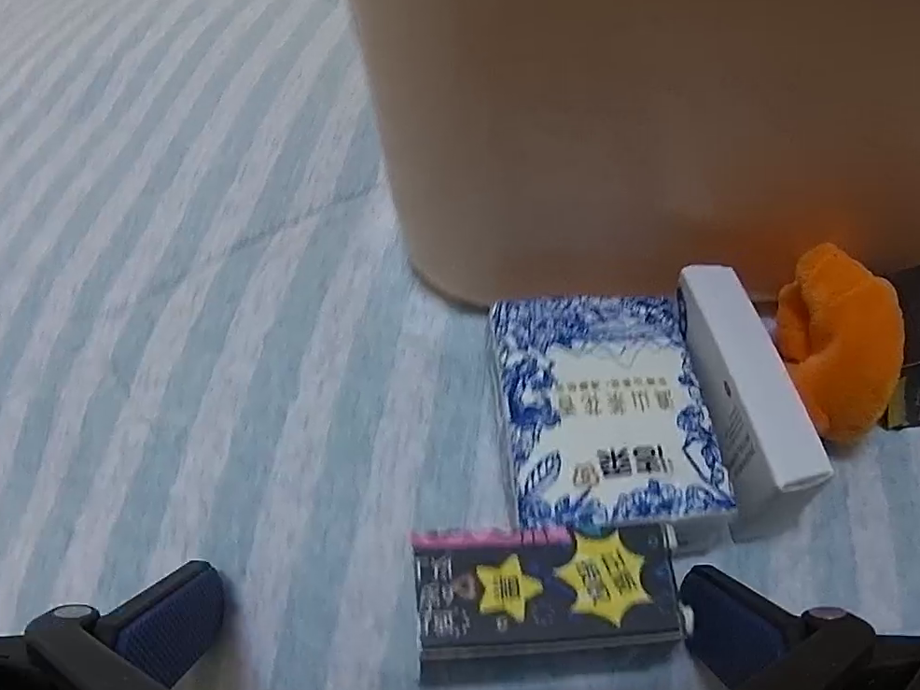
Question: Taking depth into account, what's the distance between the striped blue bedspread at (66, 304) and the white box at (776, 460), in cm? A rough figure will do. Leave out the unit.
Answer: 20

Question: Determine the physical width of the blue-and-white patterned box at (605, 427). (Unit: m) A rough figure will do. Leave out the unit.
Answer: 0.05

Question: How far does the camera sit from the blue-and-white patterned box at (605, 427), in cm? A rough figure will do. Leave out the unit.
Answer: 14

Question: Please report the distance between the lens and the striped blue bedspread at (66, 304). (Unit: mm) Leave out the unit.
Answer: 196

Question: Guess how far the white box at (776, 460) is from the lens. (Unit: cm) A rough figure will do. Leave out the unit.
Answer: 13

